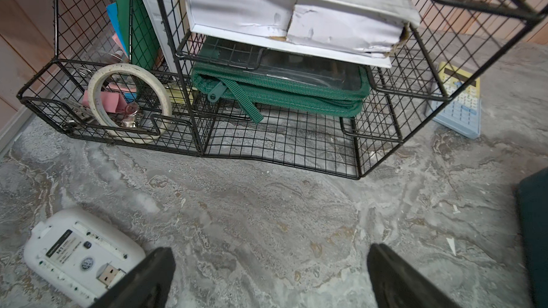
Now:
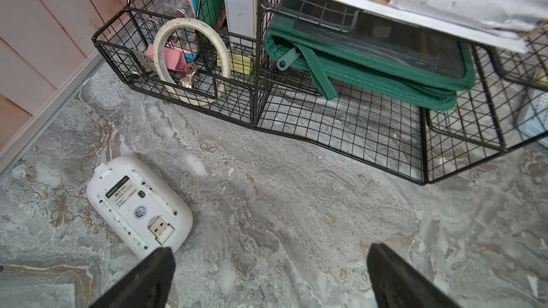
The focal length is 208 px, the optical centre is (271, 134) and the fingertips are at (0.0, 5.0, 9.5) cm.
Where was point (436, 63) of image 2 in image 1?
[343, 78]
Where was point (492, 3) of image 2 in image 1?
[355, 36]
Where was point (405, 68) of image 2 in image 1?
[314, 88]
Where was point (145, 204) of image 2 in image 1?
[92, 254]
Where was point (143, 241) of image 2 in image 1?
[92, 294]
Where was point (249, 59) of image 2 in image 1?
[190, 91]
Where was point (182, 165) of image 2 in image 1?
[132, 206]
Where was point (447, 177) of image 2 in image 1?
[374, 168]
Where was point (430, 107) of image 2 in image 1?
[342, 115]
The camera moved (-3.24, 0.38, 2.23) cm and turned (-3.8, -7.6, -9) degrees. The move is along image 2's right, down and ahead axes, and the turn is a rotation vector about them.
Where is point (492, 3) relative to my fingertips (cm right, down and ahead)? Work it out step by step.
Same point in image 1: (355, 36)
Lens distortion: small
With the camera's turn undone = (355, 36) rotated by (3.8, 7.6, 9) degrees = (410, 29)
Parallax in x = 410 − 492 = -82 px
Pixels from centre = 410 − 271 = 139 px
Depth = (focal length × move right − pixels from centre × move ahead) ÷ parallax = (208 × (-3.24) − 139 × 2.23) ÷ (-82) = (-673.92 − 309.97) ÷ (-82) = -983.89 ÷ (-82) = 12.0 cm
Right of the camera ≈ 12.8 cm
Down from the camera ≈ -7.1 cm
Offset = (right, down, depth) − fingertips = (12.8, -7.1, 12.0) − (0.0, 5.0, 9.5) = (12.8, -12.1, 2.5) cm
Between the fingers? no
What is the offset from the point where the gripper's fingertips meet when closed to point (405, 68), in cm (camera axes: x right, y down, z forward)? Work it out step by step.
Same point in image 1: (314, 88)
Lens distortion: small
With the camera's turn undone = (314, 88) rotated by (3.8, 7.6, 9) degrees = (353, 81)
Parallax in x = 353 − 405 = -52 px
Pixels from centre = 353 − 271 = 82 px
Depth = (focal length × move right − pixels from centre × move ahead) ÷ parallax = (208 × (-3.24) − 82 × 2.23) ÷ (-52) = (-673.92 − 182.86) ÷ (-52) = -856.78 ÷ (-52) = 16.5 cm
Right of the camera ≈ 10.7 cm
Down from the camera ≈ -4.9 cm
Offset = (right, down, depth) − fingertips = (10.7, -4.9, 16.5) − (0.0, 5.0, 9.5) = (10.7, -9.9, 7.0) cm
Between the fingers? no
